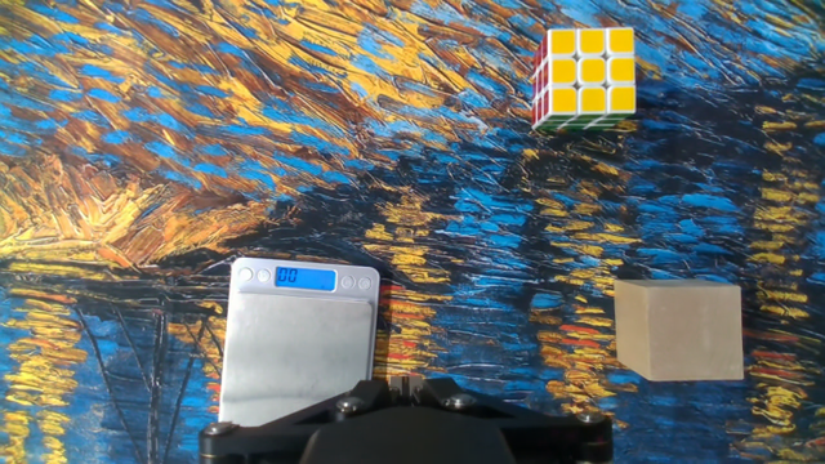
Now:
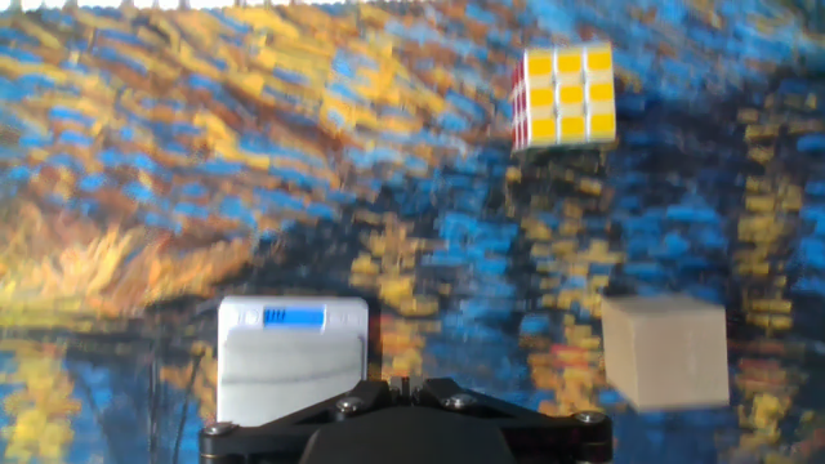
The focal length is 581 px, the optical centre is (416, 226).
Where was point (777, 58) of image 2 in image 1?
[796, 56]
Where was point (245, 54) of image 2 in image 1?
[274, 25]
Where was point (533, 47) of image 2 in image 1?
[555, 28]
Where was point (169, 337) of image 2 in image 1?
[180, 291]
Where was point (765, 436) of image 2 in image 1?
[778, 430]
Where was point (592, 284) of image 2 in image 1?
[605, 264]
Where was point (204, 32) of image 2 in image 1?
[236, 2]
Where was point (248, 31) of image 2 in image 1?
[279, 4]
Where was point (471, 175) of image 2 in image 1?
[489, 151]
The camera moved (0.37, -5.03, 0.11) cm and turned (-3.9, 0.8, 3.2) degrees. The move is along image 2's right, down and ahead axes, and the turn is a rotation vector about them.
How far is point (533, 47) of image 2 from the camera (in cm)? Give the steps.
Same point in image 1: (555, 28)
Lens distortion: small
Without the rotation = (555, 28) rotated by (3.9, -0.8, -3.2) degrees = (537, -24)
Disparity in y = -24 - 47 = -71 px
Pixels from centre = -24 - 226 = -250 px
Depth = (focal length * move down - pixels from centre * move ahead) / disparity = (581 * (-5.03) - (-250) * 0.11) / (-71) = (-2922.43 - (-27.5)) / (-71) = -2894.93 / (-71) = 40.8 cm
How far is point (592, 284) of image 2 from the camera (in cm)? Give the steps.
Same point in image 1: (605, 264)
Lens distortion: small
Without the rotation = (605, 264) rotated by (3.9, -0.8, -3.2) degrees = (597, 214)
Disparity in y = 214 - 284 = -70 px
Pixels from centre = 214 - 226 = -12 px
Depth = (focal length * move down - pixels from centre * move ahead) / disparity = (581 * (-5.03) - (-12) * 0.11) / (-70) = (-2922.43 - (-1.32)) / (-70) = -2921.11 / (-70) = 41.7 cm
